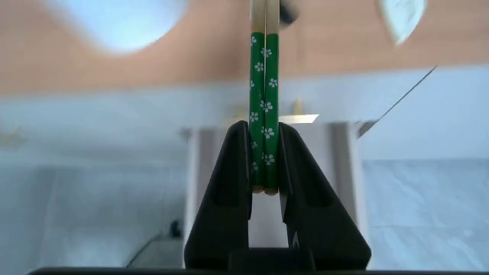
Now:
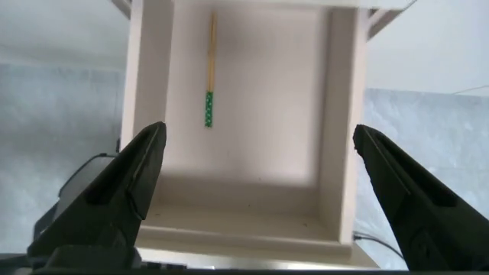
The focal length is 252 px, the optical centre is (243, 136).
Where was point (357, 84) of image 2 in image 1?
[360, 169]
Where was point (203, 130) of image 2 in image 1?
hidden
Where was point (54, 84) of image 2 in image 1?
[118, 176]
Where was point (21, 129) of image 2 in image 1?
[89, 216]
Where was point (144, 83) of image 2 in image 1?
[201, 181]
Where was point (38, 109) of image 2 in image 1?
[104, 198]
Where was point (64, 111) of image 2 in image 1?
[124, 198]
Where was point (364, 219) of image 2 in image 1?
out of view
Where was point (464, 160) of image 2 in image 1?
out of view
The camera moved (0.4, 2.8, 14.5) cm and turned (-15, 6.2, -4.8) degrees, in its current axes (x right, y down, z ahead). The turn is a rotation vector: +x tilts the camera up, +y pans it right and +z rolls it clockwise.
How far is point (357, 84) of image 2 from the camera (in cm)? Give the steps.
In image 1: (360, 169)
Lens distortion: small
Corrected for the turn = (360, 169) rotated by (15, -6.2, 4.8) degrees = (328, 111)
Parallax in x = 328 - 357 = -29 px
Pixels from centre = 328 - 243 = 85 px
Depth = (focal length * move right - pixels from centre * move ahead) / parallax = (252 * 0.4 - 85 * 14.5) / (-29) = (100.8 - 1232.5) / (-29) = -1131.7 / (-29) = 39.0 cm
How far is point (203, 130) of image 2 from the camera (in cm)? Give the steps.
In image 1: hidden, so can't triangulate
Estimated depth ~ 51.5 cm
